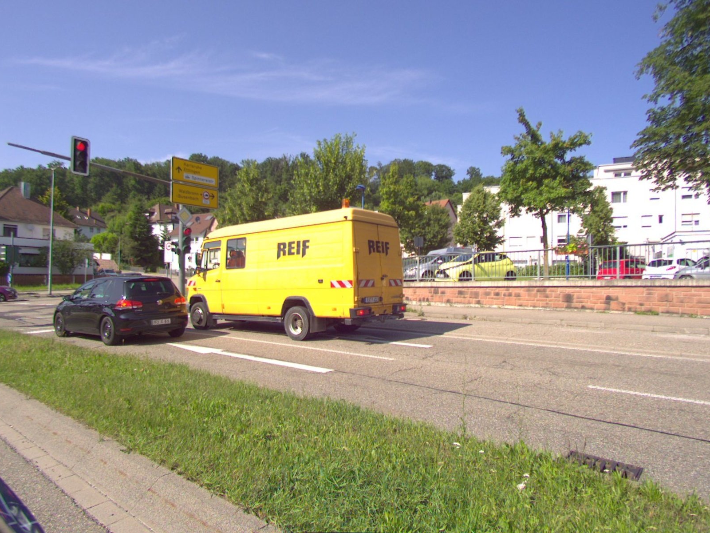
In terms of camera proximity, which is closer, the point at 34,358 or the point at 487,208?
the point at 34,358

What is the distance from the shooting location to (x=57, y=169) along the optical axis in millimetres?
31604

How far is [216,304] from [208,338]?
127 cm

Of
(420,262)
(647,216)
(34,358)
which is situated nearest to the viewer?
(34,358)

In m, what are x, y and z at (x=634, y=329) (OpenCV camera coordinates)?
(6.61, 1.45, 10.64)

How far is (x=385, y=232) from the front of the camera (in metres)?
9.93

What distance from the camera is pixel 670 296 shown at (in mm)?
12535

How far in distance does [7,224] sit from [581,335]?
61624 millimetres

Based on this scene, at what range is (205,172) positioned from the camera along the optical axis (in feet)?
65.3

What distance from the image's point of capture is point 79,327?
9782mm

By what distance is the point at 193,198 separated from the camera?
19.4 m

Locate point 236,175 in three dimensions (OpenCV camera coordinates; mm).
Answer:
(-8765, -6569, 32497)

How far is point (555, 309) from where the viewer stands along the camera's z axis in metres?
14.4

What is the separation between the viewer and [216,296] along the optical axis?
37.5ft

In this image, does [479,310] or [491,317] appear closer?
[491,317]

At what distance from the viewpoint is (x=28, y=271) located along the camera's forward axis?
4839cm

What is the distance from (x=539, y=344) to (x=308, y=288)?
4.85 m

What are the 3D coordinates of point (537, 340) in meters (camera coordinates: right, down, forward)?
(3.76, 1.48, 9.23)

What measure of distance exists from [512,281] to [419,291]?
11.3 ft

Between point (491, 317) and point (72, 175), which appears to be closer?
point (491, 317)

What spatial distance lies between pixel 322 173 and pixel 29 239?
48692 millimetres

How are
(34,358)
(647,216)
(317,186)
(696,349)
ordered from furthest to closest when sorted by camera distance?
(647,216)
(317,186)
(696,349)
(34,358)

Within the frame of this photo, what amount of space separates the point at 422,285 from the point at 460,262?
2.18m
